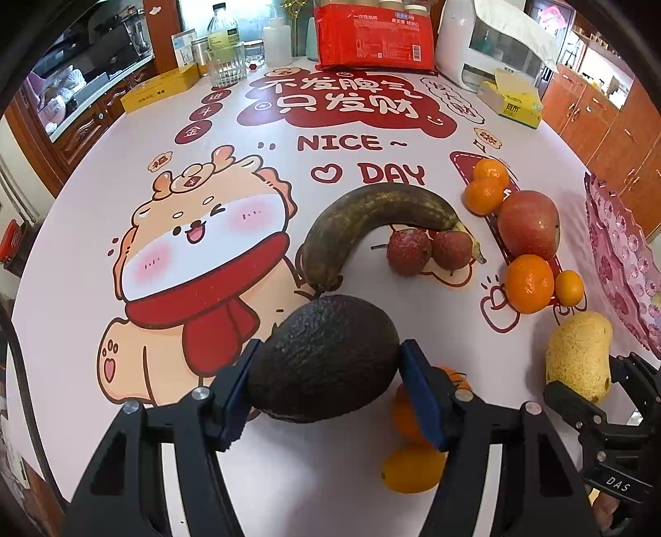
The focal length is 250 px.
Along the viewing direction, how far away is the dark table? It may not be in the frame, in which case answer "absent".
absent
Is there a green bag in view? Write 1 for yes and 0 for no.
0
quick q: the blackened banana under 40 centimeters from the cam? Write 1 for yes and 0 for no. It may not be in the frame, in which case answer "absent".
1
